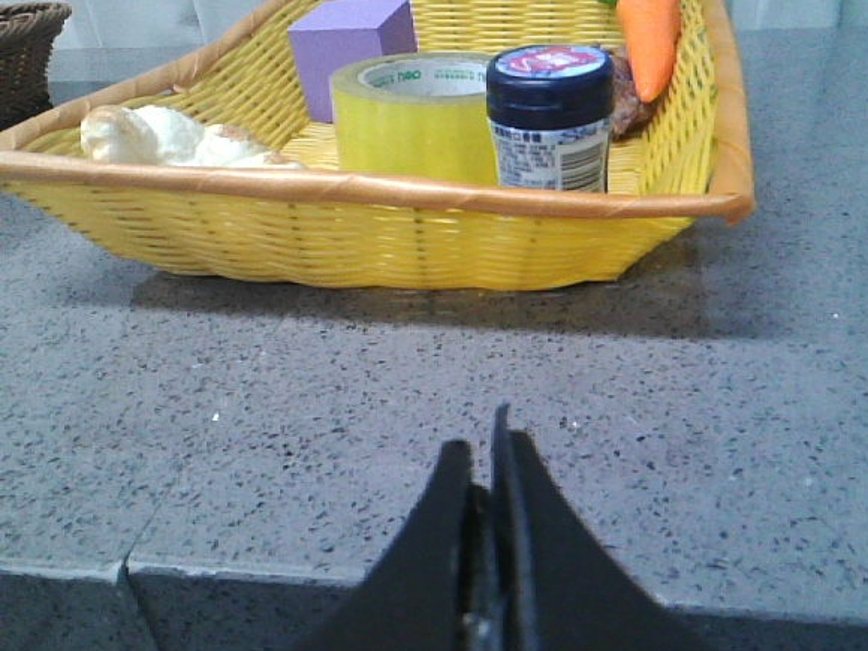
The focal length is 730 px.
Q: Suppose the picture is mirrored top-to-bottom. Is the tape then to the left or right of the dark-lidded jar?
A: left
Q: If the right side of the image is trimmed away right up to the gripper, is the toy carrot removed?
A: yes
Q: Suppose a camera move to centre the toy carrot is too small. Which side of centre will the toy carrot still be on, left or right?
A: right
Q: A box must be placed so both the purple block at pixel x=352, y=48 and the dark-lidded jar are to its right in the image. Which one should it sit just beside, the dark-lidded jar or the purple block at pixel x=352, y=48?
A: the purple block
Q: Suppose a leash fixed at the camera lets a toy go as far as the dark-lidded jar at most. Could the toy get to the purple block at pixel x=352, y=48?
A: no
